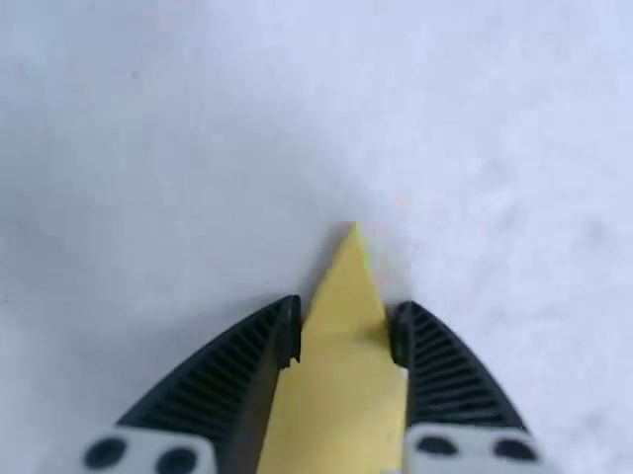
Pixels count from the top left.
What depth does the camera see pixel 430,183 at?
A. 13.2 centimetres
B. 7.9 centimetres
A.
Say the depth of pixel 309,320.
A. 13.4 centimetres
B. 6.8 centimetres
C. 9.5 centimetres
A.
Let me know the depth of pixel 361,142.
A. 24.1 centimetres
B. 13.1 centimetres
B.
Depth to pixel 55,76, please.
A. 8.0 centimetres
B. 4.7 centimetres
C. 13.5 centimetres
C.
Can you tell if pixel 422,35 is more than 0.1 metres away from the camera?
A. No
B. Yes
B.
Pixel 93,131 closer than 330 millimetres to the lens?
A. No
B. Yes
B.
